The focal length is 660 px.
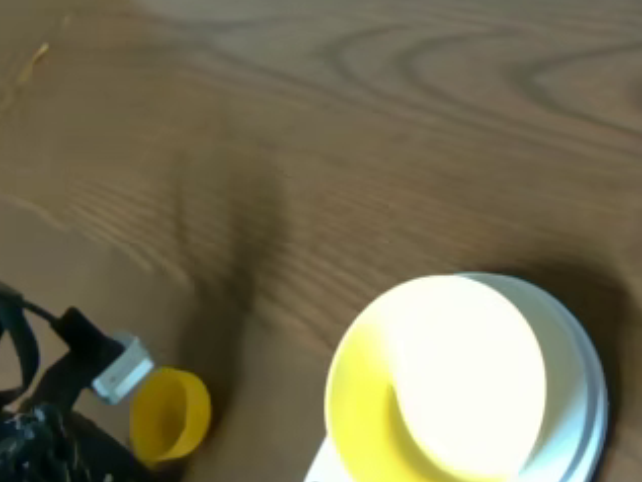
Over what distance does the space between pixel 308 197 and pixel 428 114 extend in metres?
0.118

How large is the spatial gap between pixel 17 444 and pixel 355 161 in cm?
45.4

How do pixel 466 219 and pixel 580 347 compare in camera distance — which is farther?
pixel 466 219

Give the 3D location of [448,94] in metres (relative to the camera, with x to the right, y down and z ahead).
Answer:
(0.101, -0.115, 0.506)

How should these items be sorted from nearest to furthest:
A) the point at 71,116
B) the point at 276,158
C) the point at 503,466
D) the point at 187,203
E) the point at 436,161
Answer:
the point at 503,466
the point at 436,161
the point at 276,158
the point at 187,203
the point at 71,116

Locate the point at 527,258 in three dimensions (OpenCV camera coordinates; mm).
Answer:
(134, 11, 414)

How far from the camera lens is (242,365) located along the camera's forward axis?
50.9 cm

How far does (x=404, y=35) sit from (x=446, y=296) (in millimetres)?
299

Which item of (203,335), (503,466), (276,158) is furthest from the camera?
(276,158)

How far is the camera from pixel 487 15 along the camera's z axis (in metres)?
0.517

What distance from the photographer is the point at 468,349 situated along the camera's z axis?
35.6 centimetres

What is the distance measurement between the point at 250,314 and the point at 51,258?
0.291 meters

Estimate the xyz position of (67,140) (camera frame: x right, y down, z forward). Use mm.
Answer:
(-293, -118, 794)

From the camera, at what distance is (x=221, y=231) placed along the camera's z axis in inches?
22.96

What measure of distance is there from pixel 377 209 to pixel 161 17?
1.492 feet

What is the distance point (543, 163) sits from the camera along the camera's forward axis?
43.5cm

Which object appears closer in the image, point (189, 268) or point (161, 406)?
point (161, 406)

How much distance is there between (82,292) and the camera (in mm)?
656

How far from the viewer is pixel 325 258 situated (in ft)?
1.665

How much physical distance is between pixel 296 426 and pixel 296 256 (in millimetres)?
132

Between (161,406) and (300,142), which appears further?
(300,142)

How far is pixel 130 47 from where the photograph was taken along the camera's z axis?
2.654 feet

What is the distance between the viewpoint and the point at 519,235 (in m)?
0.424
